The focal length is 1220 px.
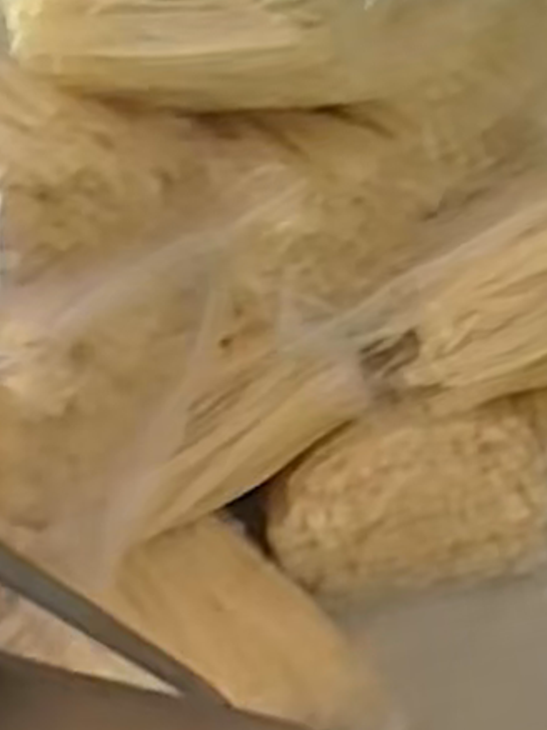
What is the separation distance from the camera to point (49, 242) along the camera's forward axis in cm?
127.4

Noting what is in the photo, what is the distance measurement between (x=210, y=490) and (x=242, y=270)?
0.249 metres

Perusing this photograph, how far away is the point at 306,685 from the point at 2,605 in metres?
0.335

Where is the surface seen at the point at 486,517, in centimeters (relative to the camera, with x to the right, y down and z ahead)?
(25.2, 18.0, 143.9)

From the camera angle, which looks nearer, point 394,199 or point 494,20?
point 494,20

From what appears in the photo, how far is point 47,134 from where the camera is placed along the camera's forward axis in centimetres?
122.0

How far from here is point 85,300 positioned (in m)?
1.207

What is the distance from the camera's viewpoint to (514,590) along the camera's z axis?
1443 millimetres

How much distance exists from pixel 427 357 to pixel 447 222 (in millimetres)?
167

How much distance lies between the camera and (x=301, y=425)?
4.597ft

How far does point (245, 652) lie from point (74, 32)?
2.154ft

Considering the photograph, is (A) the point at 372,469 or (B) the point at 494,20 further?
(A) the point at 372,469

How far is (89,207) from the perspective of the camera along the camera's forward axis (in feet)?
4.118

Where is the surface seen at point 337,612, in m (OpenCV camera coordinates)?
(0.080, 0.298, 1.503)

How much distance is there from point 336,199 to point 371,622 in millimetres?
507

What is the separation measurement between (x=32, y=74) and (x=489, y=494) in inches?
27.30

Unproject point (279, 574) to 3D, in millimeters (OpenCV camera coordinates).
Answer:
(9, 236, 1414)

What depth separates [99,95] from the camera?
49.71 inches

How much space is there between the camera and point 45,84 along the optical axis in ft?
4.182

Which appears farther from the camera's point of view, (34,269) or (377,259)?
(377,259)

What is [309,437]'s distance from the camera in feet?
4.645
